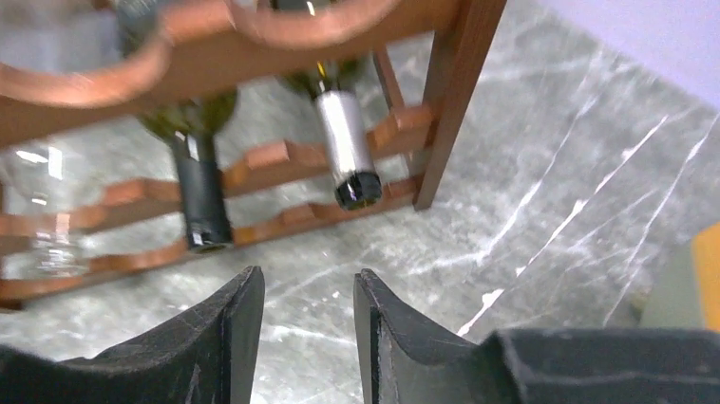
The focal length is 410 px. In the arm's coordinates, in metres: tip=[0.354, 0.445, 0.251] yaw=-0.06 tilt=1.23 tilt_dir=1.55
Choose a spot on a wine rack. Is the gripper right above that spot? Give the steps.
Wine rack: at (220, 45)
Going straight down, the gripper lands at: (349, 337)
Gap right in the picture ≈ -0.031 m
Gap up in the picture ≈ 0.087 m
Picture right, in the arm's axes = (cos(yaw), sin(yaw)) = (cos(-0.06), sin(-0.06)) = (0.998, -0.060)
Picture up, in the arm's axes = (-sin(yaw), cos(yaw)) = (0.060, 0.998)
Move = gap right × picture right + gap up × picture up = -0.031 × (0.998, -0.060) + 0.087 × (0.060, 0.998) = (-0.026, 0.089) m
New position = tip + move = (0.354, 0.445) + (-0.026, 0.089) = (0.328, 0.534) m
Distance to move = √((-0.026)² + 0.089²) = 0.093 m
Lined up (within 0.02 m)? 0.093 ≥ 0.02, so no
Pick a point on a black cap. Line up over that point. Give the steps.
Black cap: at (357, 193)
Going straight down, the gripper lands at: (349, 337)
Gap right in the picture ≈ 0.016 m
Gap up in the picture ≈ 0.069 m
Picture right, in the arm's axes = (cos(yaw), sin(yaw)) = (cos(-0.06), sin(-0.06)) = (0.998, -0.060)
Picture up, in the arm's axes = (-sin(yaw), cos(yaw)) = (0.060, 0.998)
Move = gap right × picture right + gap up × picture up = 0.016 × (0.998, -0.060) + 0.069 × (0.060, 0.998) = (0.020, 0.068) m
New position = tip + move = (0.354, 0.445) + (0.020, 0.068) = (0.374, 0.513) m
Distance to move = √(0.020² + 0.068²) = 0.071 m
Already lined up (within 0.02 m)? 0.071 ≥ 0.02, so no
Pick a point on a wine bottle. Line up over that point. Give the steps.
Wine bottle: at (324, 82)
Going straight down, the gripper lands at: (349, 337)
Gap right in the picture ≈ -0.002 m
Gap up in the picture ≈ 0.138 m
Picture right, in the arm's axes = (cos(yaw), sin(yaw)) = (cos(-0.06), sin(-0.06)) = (0.998, -0.060)
Picture up, in the arm's axes = (-sin(yaw), cos(yaw)) = (0.060, 0.998)
Move = gap right × picture right + gap up × picture up = -0.002 × (0.998, -0.060) + 0.138 × (0.060, 0.998) = (0.006, 0.138) m
New position = tip + move = (0.354, 0.445) + (0.006, 0.138) = (0.360, 0.583) m
Distance to move = √(0.006² + 0.138²) = 0.138 m
Already lined up (within 0.02 m)? 0.138 ≥ 0.02, so no
